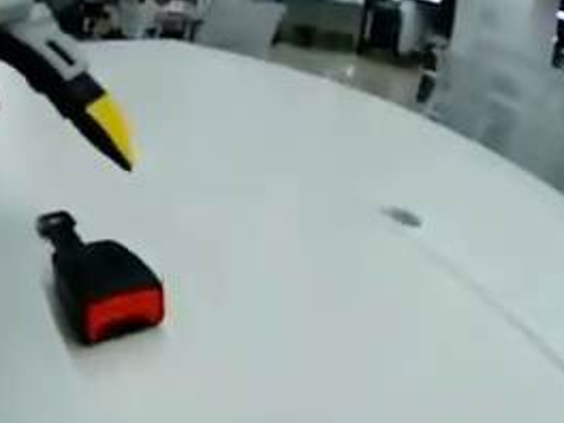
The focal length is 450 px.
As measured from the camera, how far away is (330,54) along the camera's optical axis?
19.602ft

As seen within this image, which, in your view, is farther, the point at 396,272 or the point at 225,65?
the point at 225,65

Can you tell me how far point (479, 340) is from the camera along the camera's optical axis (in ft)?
0.968

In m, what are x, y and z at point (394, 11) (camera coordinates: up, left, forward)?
(2.731, -1.668, 5.619)

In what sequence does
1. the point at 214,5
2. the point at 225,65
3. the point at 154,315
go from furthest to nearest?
1. the point at 214,5
2. the point at 225,65
3. the point at 154,315

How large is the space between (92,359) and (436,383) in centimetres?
19.8

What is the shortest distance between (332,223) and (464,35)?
5.624 m

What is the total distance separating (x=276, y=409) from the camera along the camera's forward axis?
0.204 metres

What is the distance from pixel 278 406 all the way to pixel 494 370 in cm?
16.1

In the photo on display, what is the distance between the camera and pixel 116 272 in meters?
0.227

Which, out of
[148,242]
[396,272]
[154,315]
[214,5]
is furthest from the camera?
[214,5]

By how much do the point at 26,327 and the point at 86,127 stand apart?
4.88 inches

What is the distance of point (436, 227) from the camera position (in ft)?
1.492

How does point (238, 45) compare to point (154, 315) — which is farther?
point (238, 45)

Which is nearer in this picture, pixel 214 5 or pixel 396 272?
pixel 396 272

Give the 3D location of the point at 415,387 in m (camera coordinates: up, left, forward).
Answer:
(-0.094, -0.081, 0.238)

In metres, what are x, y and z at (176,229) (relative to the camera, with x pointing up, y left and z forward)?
(-0.014, 0.081, 0.340)

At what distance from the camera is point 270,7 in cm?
155.9

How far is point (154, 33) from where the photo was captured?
561.3cm

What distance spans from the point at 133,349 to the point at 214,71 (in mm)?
964

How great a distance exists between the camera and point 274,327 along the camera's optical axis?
0.849ft

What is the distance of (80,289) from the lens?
0.209 meters

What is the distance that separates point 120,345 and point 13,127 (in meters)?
0.465
